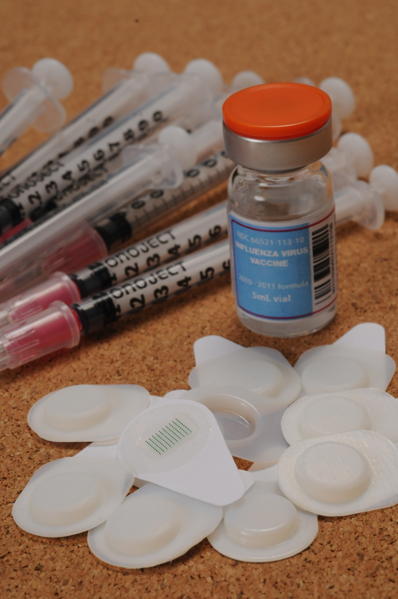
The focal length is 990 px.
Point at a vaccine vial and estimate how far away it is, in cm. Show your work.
Location: (280, 209)
Edge pixels: (275, 83), (287, 337)
Apparent size = √((287 − 275)² + (337 − 83)²) = 254 px
True size ≈ 4.9 cm
Depth = focal length × true size / apparent size = 990 × 4.9 / 254 = 19.1 cm
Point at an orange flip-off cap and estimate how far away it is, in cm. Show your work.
Location: (277, 111)
Edge pixels: (223, 114), (330, 107)
Apparent size = √((330 − 223)² + (114 − 107)²) = 107 px
True size ≈ 1.9 cm
Depth = focal length × true size / apparent size = 990 × 1.9 / 107 = 17.6 cm
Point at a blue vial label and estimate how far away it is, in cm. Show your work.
Location: (283, 267)
Edge pixels: (233, 262), (336, 274)
Apparent size = √((336 − 233)² + (274 − 262)²) = 104 px
True size ≈ 2.0 cm
Depth = focal length × true size / apparent size = 990 × 2.0 / 104 = 19.0 cm
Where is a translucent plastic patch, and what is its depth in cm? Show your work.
Location: (153, 527)
Edge pixels: (89, 547), (221, 508)
Apparent size = √((221 − 89)² + (547 − 508)²) = 138 px
True size ≈ 2.3 cm
Depth = focal length × true size / apparent size = 990 × 2.3 / 138 = 16.5 cm
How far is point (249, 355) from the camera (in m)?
0.20
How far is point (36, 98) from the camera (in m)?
0.24
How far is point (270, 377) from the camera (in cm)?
18.9
